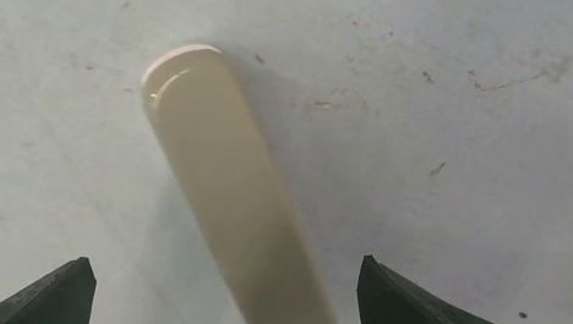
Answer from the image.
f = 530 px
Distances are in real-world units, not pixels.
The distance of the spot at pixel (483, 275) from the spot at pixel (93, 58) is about 186 mm.
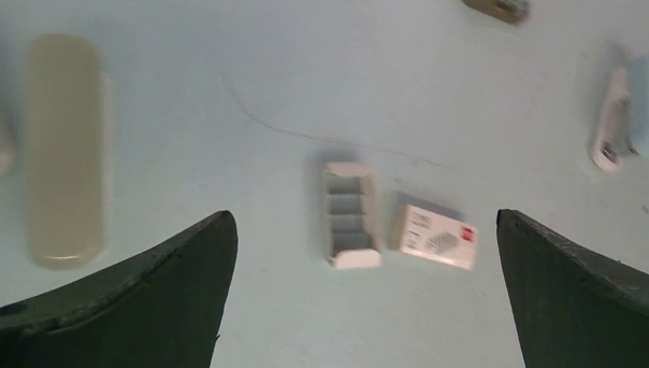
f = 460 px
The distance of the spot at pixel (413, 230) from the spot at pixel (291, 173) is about 84 mm.
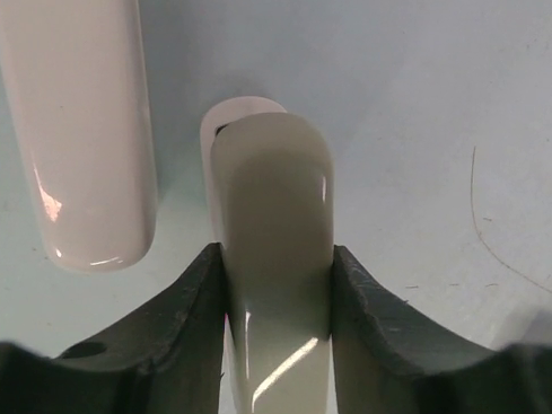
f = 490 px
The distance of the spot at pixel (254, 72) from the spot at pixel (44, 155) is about 72 mm.
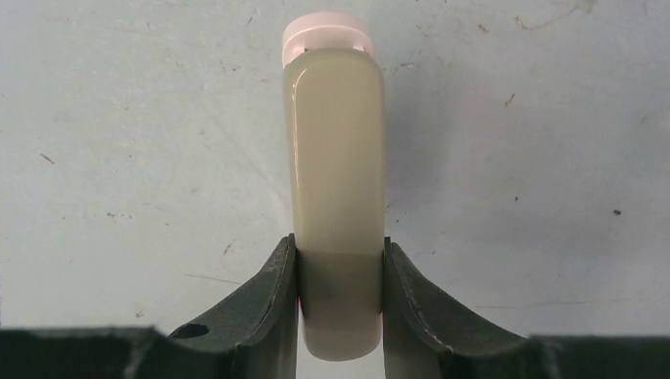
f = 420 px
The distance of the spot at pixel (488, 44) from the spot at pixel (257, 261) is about 160 mm.
